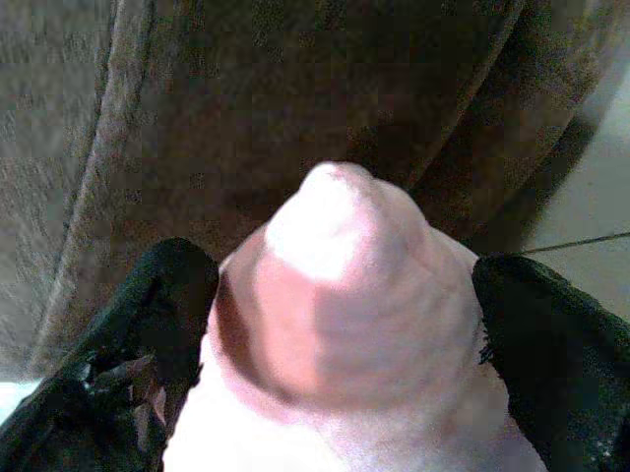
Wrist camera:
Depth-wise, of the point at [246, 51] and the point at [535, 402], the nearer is the point at [535, 402].
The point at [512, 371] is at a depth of 84 millimetres.
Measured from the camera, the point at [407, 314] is 85 millimetres away.
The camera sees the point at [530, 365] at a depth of 80 millimetres.
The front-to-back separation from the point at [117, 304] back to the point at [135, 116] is 47 millimetres.
